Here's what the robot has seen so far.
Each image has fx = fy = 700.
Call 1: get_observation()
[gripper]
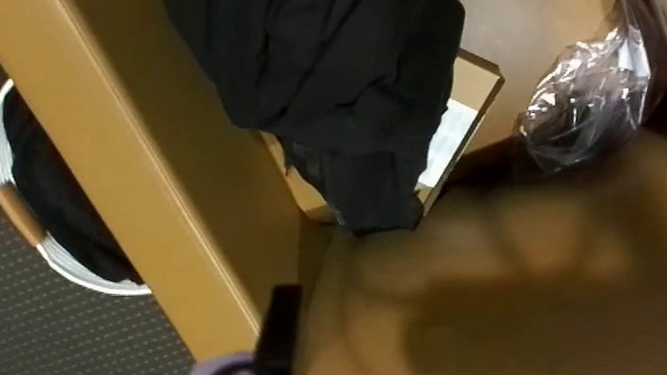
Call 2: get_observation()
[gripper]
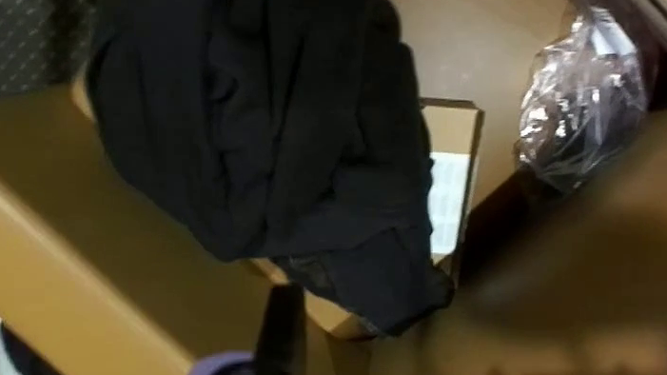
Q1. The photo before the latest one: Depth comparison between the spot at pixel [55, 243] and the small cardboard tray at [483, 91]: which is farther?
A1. the spot at pixel [55, 243]

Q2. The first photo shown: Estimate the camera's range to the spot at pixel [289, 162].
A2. 1028 mm

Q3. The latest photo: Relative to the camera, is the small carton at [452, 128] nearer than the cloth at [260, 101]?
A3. no

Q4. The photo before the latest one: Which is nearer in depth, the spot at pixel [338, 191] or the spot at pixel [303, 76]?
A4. the spot at pixel [303, 76]

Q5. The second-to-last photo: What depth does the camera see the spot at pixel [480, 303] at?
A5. 775 mm

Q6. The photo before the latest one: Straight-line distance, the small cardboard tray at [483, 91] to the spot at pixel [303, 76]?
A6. 229 mm

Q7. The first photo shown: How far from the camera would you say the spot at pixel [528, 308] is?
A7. 732 mm

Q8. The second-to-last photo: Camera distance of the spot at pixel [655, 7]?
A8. 737 mm

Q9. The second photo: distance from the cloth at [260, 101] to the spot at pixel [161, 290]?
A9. 212 mm

